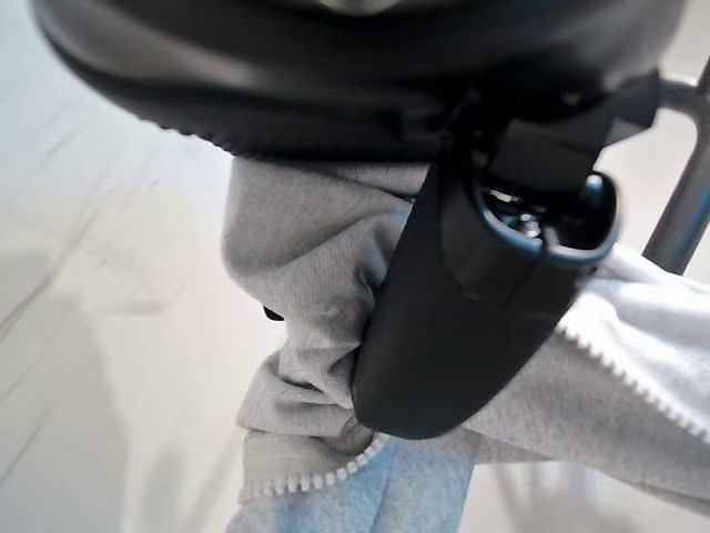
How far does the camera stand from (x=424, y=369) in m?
0.073

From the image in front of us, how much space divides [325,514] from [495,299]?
0.312ft

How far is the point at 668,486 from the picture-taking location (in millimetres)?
97

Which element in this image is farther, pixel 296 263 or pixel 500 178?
pixel 296 263

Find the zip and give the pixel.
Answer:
[318, 481]

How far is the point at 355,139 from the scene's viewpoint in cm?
5.9

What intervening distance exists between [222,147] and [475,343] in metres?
0.063

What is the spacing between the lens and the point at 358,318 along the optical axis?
81 mm

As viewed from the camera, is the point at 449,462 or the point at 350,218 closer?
the point at 350,218

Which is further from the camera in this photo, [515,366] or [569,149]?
[515,366]

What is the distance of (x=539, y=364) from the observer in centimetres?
9.7

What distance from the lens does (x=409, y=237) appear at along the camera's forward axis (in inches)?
2.49

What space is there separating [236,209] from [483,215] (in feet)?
0.174

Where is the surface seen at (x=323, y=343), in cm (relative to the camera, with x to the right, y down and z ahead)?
(-1.2, 1.6, 8.3)

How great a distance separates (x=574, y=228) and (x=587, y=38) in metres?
0.026

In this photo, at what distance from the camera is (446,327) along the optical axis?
2.53 inches

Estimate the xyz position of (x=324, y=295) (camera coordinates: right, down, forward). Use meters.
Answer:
(-0.011, 0.004, 0.078)

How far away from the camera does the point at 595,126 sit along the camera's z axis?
48 mm
